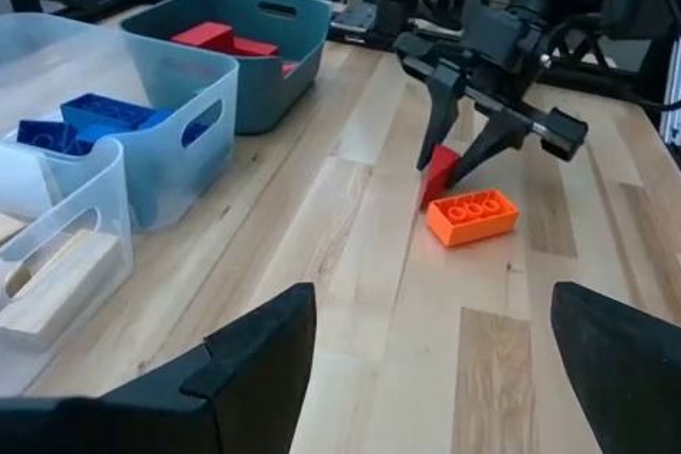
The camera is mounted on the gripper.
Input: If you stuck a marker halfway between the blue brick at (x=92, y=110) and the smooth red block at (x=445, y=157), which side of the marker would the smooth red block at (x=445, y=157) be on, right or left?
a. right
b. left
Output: a
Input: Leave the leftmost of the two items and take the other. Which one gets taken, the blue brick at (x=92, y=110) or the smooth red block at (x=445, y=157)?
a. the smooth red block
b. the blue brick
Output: a
